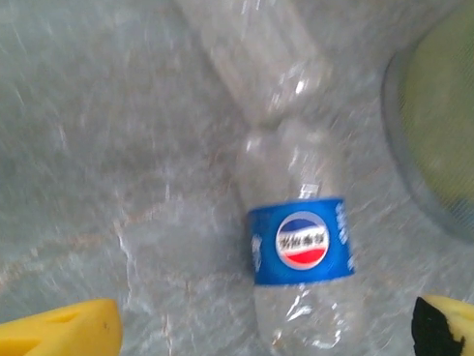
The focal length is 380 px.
**To centre the bin at (458, 136), which direction would be counterproductive to pan, left or right?**
left

**Where should a text box go to avoid covering the bin at (458, 136), right or left?**
left

